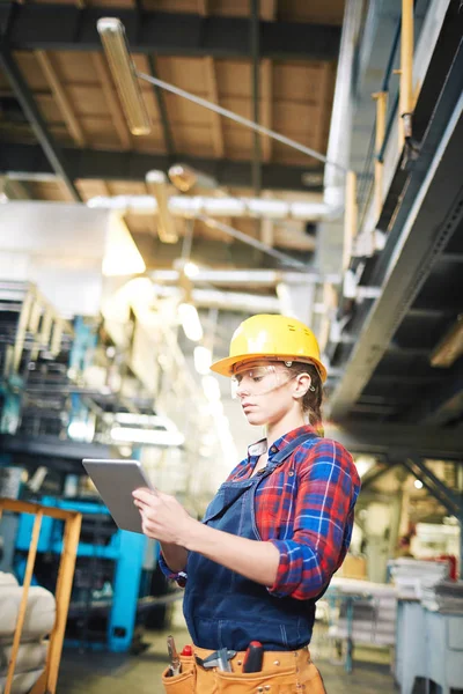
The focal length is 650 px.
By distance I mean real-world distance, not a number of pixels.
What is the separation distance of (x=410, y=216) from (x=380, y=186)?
2.52 feet

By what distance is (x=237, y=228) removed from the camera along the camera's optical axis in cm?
1559

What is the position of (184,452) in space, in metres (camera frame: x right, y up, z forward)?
(-0.99, -2.25, 13.71)

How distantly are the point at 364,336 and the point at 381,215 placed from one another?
1456 mm

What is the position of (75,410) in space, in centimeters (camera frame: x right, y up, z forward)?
(-178, -72, 738)

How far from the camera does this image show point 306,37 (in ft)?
29.6

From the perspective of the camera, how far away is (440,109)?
8.91 feet

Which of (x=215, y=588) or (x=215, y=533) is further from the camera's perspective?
(x=215, y=588)

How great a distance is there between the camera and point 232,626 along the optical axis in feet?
5.44

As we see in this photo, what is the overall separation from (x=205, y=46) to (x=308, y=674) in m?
8.86

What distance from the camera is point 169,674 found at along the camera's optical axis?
182 centimetres

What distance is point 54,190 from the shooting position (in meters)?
15.3

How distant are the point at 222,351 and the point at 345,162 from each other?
10804 mm

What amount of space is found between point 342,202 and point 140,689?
26.4 feet

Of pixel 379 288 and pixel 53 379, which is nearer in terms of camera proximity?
pixel 379 288

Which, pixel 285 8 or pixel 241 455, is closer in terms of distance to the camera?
pixel 285 8

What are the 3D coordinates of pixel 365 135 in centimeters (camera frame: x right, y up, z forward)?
(171, 270, 824)

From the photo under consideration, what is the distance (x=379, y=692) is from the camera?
7.12 meters

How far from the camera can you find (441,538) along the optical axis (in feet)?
51.6

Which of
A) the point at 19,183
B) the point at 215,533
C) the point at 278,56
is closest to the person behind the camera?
the point at 215,533

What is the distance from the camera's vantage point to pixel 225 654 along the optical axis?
1.64m

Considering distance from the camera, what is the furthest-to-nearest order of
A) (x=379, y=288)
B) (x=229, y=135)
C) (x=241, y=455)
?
(x=241, y=455), (x=229, y=135), (x=379, y=288)

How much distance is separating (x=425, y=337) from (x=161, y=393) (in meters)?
4.67
